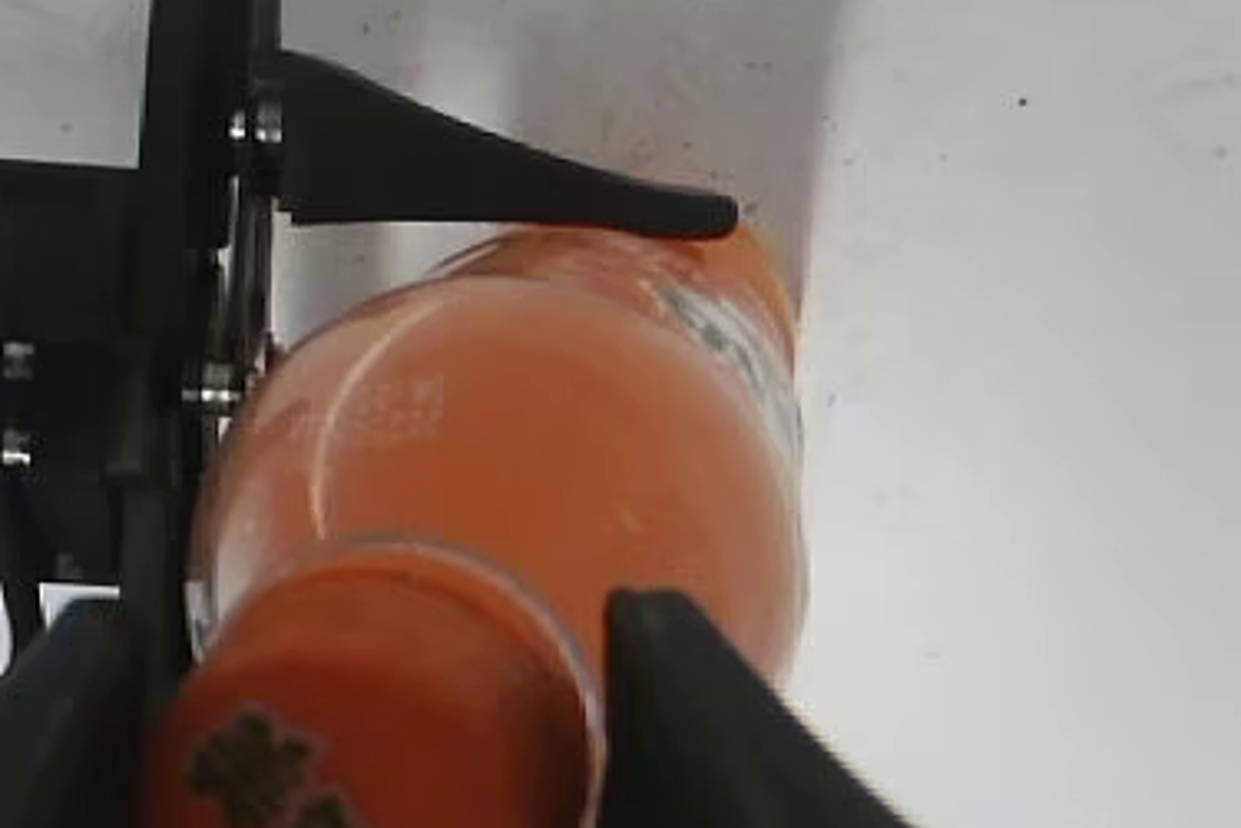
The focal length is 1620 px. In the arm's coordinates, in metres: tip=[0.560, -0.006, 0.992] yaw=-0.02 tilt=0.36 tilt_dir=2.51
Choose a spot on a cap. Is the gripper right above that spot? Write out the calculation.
Cap: at (362, 816)
Spot straight below the gripper: (382, 714)
Error right in the image ≈ 0.004 m
Error up in the image ≈ 0.002 m
Image right, in the arm's axes = (cos(yaw), sin(yaw)) = (cos(-0.02), sin(-0.02)) = (1.000, -0.020)
Image up, in the arm's axes = (-sin(yaw), cos(yaw)) = (0.020, 1.000)
Move = error right × image right + error up × image up = 0.004 × (1.000, -0.020) + 0.002 × (0.020, 1.000) = (0.004, 0.002) m
Target = tip + move = (0.560, -0.006) + (0.004, 0.002) = (0.564, -0.004) m
Distance to move = √(0.004² + 0.002²) = 0.004 m
Lined up (within 0.02 m)? 0.004 < 0.02, so yes
